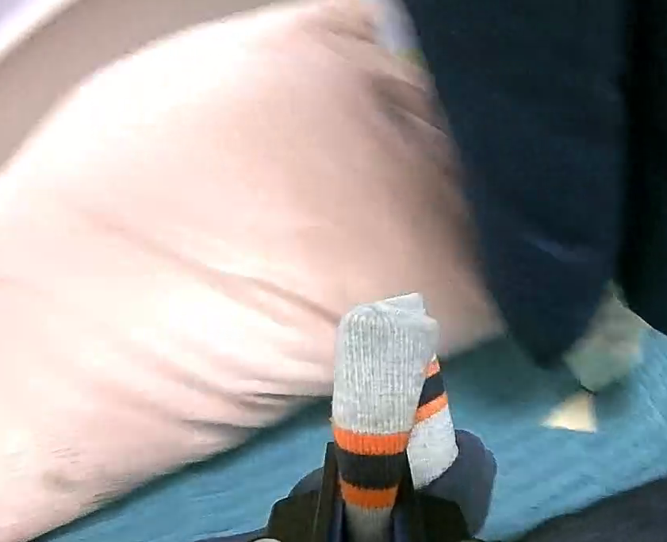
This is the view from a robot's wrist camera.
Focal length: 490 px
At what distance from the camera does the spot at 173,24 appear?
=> 77.1 cm
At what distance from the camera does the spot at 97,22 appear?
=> 72.0 cm
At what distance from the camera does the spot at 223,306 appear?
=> 34.6 cm
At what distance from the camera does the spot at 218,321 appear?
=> 34.2 cm
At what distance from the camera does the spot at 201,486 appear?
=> 41.7 cm
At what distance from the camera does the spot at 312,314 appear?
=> 34.1 cm
